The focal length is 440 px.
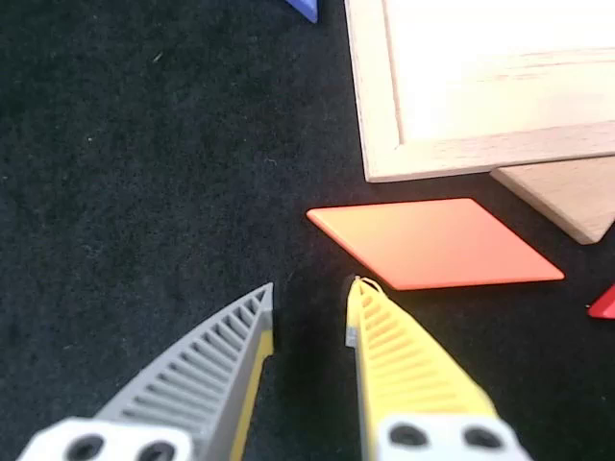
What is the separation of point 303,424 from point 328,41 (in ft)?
0.389

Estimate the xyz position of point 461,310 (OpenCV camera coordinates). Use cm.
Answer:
(4.9, 2.6, 13.1)

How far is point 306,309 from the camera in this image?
0.436 ft

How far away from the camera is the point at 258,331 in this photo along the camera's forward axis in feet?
0.357

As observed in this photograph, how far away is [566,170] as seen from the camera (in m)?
0.129

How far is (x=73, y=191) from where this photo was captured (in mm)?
139

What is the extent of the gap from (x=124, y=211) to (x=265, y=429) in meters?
0.079

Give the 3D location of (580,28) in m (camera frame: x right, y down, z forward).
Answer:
(0.090, -0.062, 0.138)

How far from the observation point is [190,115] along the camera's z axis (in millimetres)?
140

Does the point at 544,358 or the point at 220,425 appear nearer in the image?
the point at 220,425

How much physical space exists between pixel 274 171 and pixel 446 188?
0.175 ft

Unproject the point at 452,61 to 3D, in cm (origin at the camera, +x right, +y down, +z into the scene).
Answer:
(4.9, -5.2, 13.8)

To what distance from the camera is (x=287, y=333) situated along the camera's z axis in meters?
0.133

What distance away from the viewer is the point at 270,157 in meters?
0.138

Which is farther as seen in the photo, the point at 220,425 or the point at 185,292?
the point at 185,292

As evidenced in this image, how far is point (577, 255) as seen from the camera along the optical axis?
0.433 ft

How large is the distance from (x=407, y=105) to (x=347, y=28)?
0.032 m

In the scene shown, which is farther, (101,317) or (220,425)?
(101,317)

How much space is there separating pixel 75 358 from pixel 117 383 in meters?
0.015

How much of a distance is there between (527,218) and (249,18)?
108 mm

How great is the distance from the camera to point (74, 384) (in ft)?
0.438
